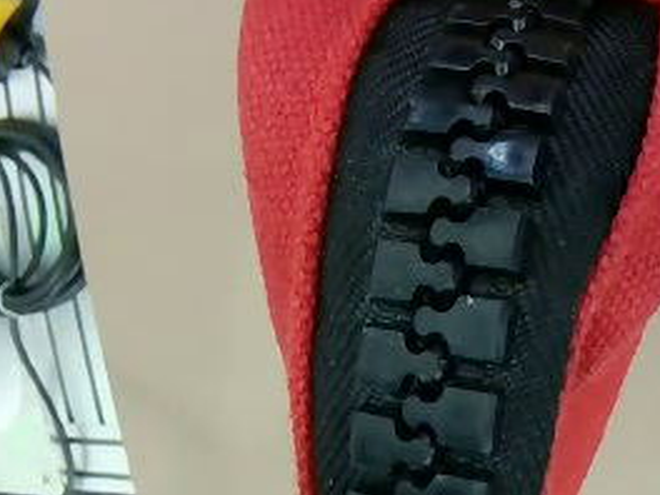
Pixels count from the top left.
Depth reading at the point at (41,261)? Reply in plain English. About 65.4 cm from the camera.
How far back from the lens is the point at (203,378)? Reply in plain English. Depth: 47.9 cm.
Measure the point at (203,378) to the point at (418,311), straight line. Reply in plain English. Around 41.7 cm.
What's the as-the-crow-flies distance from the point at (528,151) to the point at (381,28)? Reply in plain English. Around 2.2 cm, point to point.
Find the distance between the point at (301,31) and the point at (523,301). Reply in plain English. About 3.7 cm, straight-line.
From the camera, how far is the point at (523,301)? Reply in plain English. 7.2 cm.
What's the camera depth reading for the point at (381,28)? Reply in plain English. Close to 8.7 cm.
